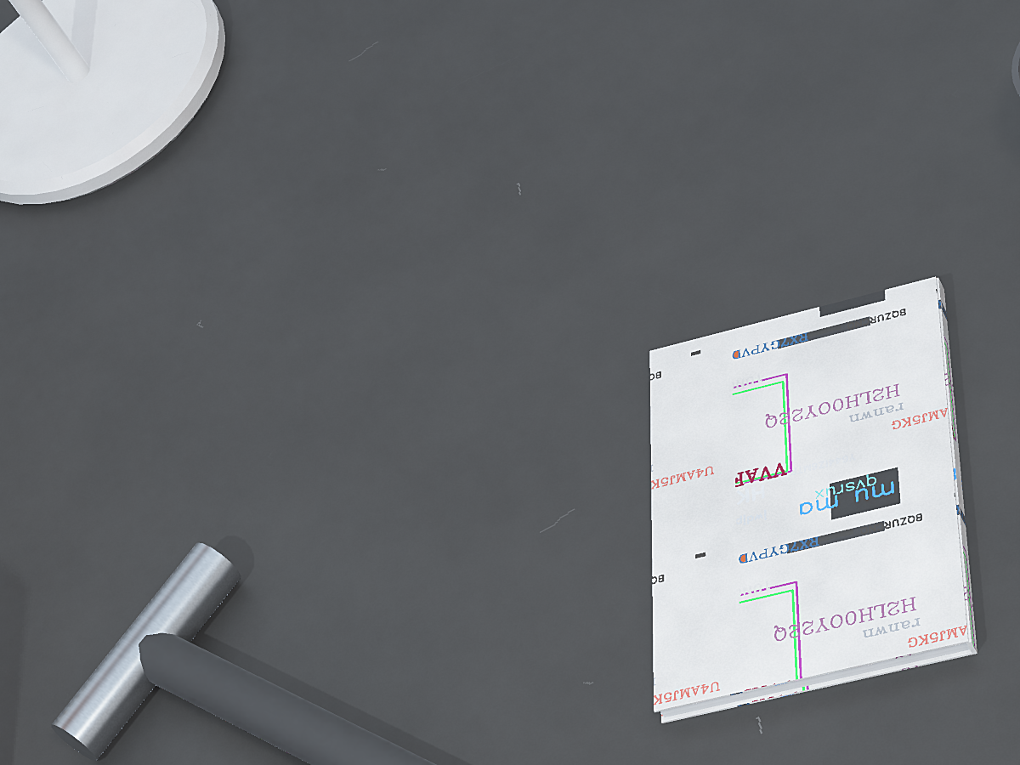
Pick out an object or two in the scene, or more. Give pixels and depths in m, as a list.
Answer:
- book [807, 503]: 1.429 m

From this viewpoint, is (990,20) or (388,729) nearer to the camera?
(388,729)

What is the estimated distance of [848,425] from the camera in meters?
1.447

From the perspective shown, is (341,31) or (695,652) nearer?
(695,652)

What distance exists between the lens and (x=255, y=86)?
5.843ft

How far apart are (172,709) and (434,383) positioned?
204mm

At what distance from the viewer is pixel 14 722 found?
5.093ft

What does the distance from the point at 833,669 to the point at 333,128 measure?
500 millimetres

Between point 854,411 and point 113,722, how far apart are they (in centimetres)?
37.0

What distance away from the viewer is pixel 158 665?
150.5 centimetres

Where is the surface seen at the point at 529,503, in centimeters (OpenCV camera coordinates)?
(0.9, 5.6, 150.8)

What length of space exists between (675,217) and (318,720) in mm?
317

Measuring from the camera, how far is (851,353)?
147.3cm

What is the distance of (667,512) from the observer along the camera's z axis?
1458 mm

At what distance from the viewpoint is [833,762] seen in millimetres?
1350

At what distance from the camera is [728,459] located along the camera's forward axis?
1463 mm

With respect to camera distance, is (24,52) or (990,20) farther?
(24,52)

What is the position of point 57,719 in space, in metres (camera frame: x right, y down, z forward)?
(-0.209, 0.155, 1.507)
